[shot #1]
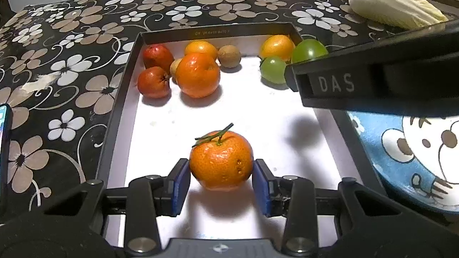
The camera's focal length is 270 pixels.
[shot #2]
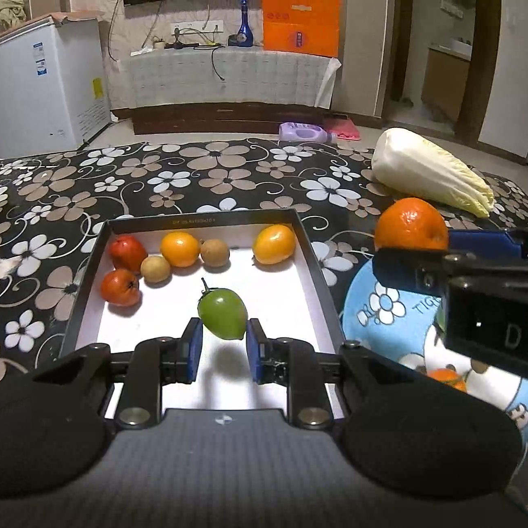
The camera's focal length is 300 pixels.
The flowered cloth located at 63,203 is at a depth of 364 millimeters.
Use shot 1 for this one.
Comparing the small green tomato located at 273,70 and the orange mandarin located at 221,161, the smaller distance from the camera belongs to the orange mandarin.
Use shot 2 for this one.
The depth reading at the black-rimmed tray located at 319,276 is 211 millimeters.
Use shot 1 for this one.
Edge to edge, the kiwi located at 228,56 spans 25 millimeters.
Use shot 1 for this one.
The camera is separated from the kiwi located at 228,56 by 278 millimeters.
